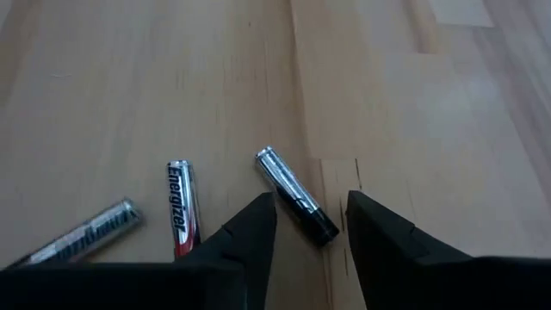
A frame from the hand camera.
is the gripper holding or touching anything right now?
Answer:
It doesn't look like it's holding anything; its open fingers are on either side of one end of a battery.
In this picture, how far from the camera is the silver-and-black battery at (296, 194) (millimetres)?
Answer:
103 mm.
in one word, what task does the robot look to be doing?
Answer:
Grasping
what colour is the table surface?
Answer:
light wood brown
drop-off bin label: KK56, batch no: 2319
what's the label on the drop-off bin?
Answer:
The drop-off bin label is KK56.
